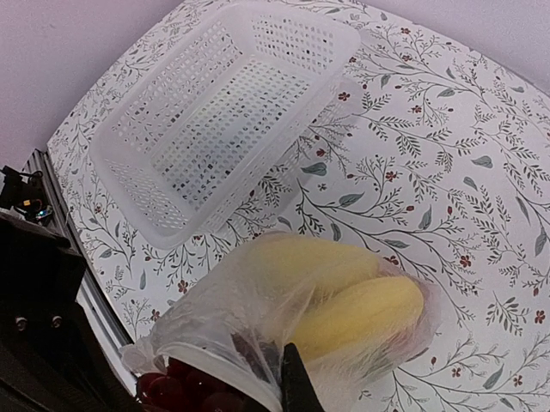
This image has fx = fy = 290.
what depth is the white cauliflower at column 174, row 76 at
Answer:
I don't see the white cauliflower anywhere in the frame.
